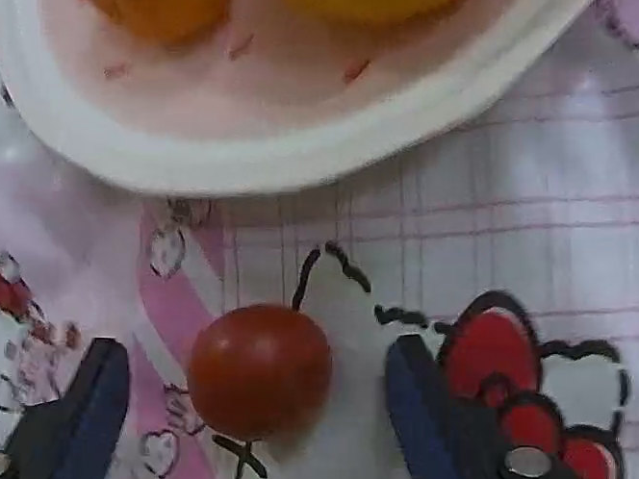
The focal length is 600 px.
For a two-finger grasp, how wide is the red tomato at pixel [262, 361] in m? 0.032 m.
Work out how far the red tomato at pixel [262, 361] is from the camera's viewpoint. Report lengths in m. 0.122 m.
